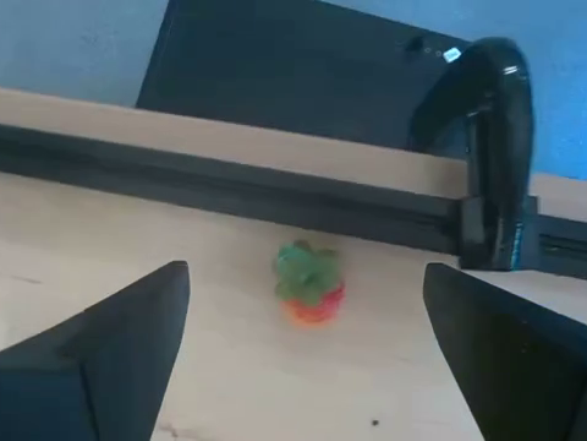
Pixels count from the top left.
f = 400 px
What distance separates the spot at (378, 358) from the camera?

160 millimetres

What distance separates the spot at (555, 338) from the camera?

65 millimetres

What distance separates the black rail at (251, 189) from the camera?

146 millimetres

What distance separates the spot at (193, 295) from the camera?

166 millimetres

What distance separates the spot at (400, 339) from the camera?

159 millimetres

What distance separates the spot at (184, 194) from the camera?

150 millimetres

